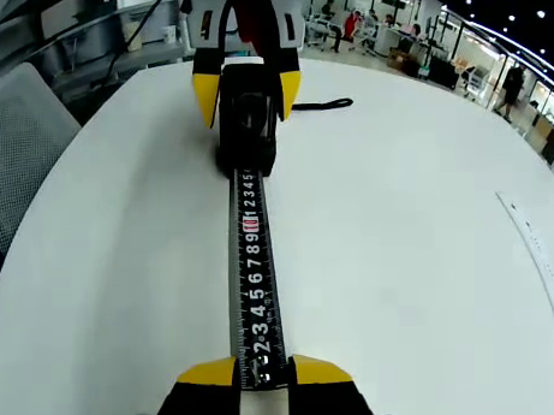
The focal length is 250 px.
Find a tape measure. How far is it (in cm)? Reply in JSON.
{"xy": [261, 356], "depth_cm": 11.7}
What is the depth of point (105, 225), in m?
0.18
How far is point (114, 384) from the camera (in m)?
0.11
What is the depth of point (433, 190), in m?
0.22
